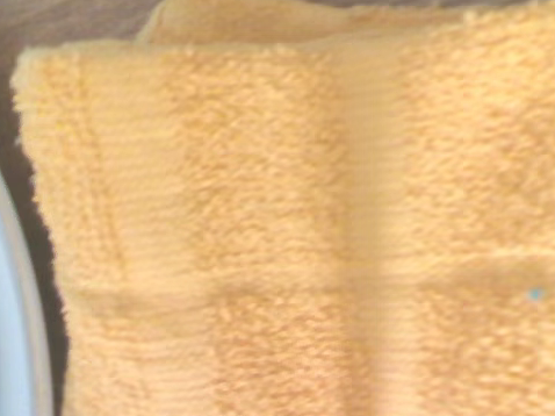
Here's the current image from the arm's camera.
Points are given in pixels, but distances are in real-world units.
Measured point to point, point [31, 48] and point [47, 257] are 63 mm apart.
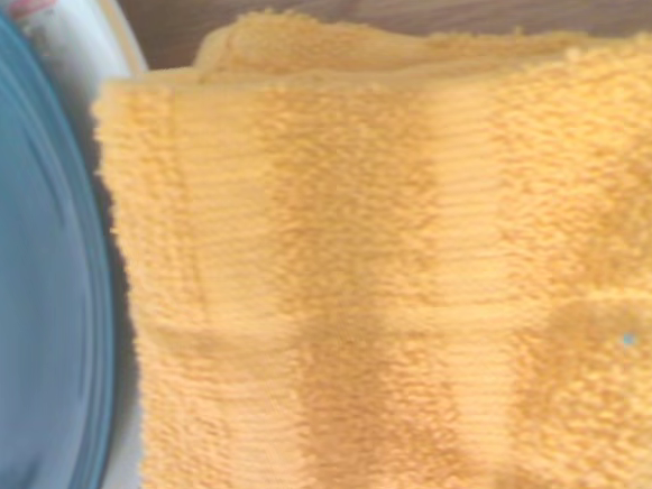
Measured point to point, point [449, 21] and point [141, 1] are 92 mm apart.
